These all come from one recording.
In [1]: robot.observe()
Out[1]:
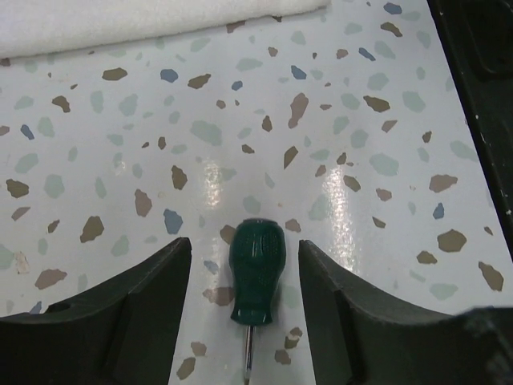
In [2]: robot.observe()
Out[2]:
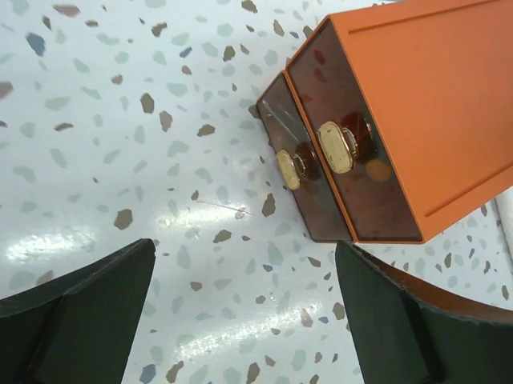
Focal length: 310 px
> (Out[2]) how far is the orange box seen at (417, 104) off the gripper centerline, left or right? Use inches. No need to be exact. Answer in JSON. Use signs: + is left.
{"left_in": -5}
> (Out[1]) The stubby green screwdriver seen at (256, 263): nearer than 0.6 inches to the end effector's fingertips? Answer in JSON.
{"answer": false}
